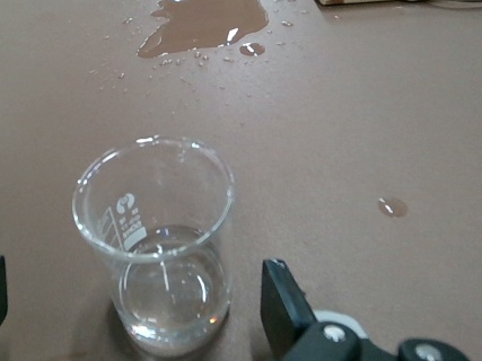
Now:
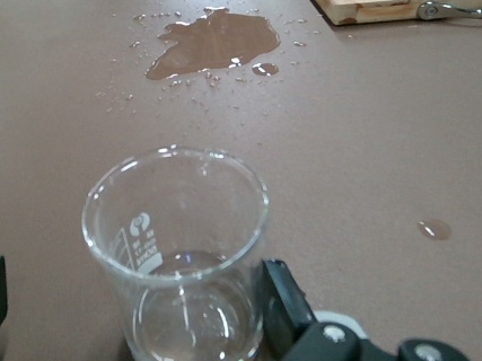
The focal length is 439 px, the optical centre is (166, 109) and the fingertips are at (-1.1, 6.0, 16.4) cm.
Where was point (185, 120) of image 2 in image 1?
[174, 99]
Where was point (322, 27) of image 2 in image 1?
[310, 6]
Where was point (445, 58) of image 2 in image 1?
[424, 41]
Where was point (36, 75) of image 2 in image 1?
[32, 50]
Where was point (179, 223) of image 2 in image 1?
[161, 202]
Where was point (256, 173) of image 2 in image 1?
[228, 160]
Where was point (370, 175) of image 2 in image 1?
[341, 156]
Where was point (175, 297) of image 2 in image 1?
[154, 270]
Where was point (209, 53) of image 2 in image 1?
[199, 31]
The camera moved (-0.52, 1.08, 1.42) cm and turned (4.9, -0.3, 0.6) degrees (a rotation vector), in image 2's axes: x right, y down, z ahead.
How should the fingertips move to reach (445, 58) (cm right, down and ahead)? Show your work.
Same point in image 1: (424, 41)
Lens distortion: small
Corrected for the turn = (424, 41) rotated by (-4.9, 0.3, -0.6) degrees = (424, 76)
Parallax in x = 424 - 445 = -21 px
Pixels from centre = 424 - 166 = 258 px
Depth = (focal length × move right - pixels from centre × move ahead) / parallax = (439 × (-0.52) - 258 × 1.42) / (-21) = (-228.28 - 366.36) / (-21) = -594.64 / (-21) = 28.3 cm
Right of the camera ≈ 18.2 cm
Down from the camera ≈ -3.3 cm
Offset = (right, down, depth) - fingertips = (18.2, -3.3, 28.3) - (-1.1, 6.0, 16.4) = (19.3, -9.3, 11.9) cm
Would the fingertips close on that exact spot? no
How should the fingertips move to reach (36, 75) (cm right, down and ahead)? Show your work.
Same point in image 1: (32, 50)
Lens distortion: small, but the point shifts too little to triangulate reliably
Depth by eye ≈ 32.8 cm
Right of the camera = (x - centre x) × depth / focal length = (36 - 166) × 32.8 / 439 = -9.7 cm
Down from the camera = (y - centre y) × depth / focal length = (75 - 109) × 32.8 / 439 = -2.5 cm
Offset = (right, down, depth) - fingertips = (-9.7, -2.5, 32.8) - (-1.1, 6.0, 16.4) = (-8.6, -8.5, 16.4) cm
Would the fingertips close on that exact spot? no
